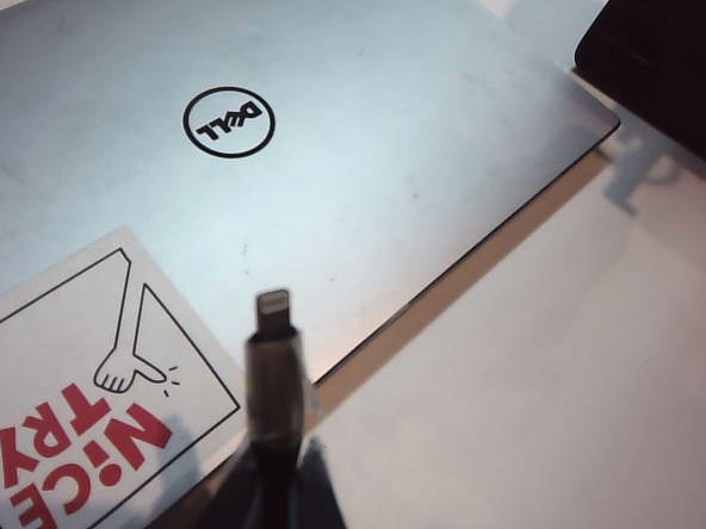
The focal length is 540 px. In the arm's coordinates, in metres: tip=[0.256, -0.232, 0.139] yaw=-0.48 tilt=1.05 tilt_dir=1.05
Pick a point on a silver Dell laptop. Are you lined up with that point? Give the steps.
Silver Dell laptop: at (313, 126)
Spot straight below the gripper: (279, 512)
Gap right in the image ≈ 0.003 m
Gap up in the image ≈ 0.158 m
Image right, in the arm's axes = (cos(yaw), sin(yaw)) = (cos(-0.48), sin(-0.48)) = (0.887, -0.462)
Image up, in the arm's axes = (-sin(yaw), cos(yaw)) = (0.462, 0.887)
Move = gap right * image right + gap up * image up = 0.003 * (0.887, -0.462) + 0.158 * (0.462, 0.887) = (0.076, 0.139) m
Target = tip + move = (0.256, -0.232) + (0.076, 0.139) = (0.332, -0.093) m
Length of the move = sqrt(0.076^2 + 0.139^2) = 0.158 m
Lined up (within 0.02 m)? 0.158 >= 0.02, so no
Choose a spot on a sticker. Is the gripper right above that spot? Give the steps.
Sticker: at (230, 123)
Spot straight below the gripper: (279, 512)
Gap right in the image ≈ -0.033 m
Gap up in the image ≈ 0.155 m
Image right, in the arm's axes = (cos(yaw), sin(yaw)) = (cos(-0.48), sin(-0.48)) = (0.887, -0.462)
Image up, in the arm's axes = (-sin(yaw), cos(yaw)) = (0.462, 0.887)
Move = gap right * image right + gap up * image up = -0.033 * (0.887, -0.462) + 0.155 * (0.462, 0.887) = (0.042, 0.153) m
Target = tip + move = (0.256, -0.232) + (0.042, 0.153) = (0.298, -0.079) m
Length of the move = sqrt(0.042^2 + 0.153^2) = 0.159 m
Lined up (within 0.02 m)? 0.159 >= 0.02, so no
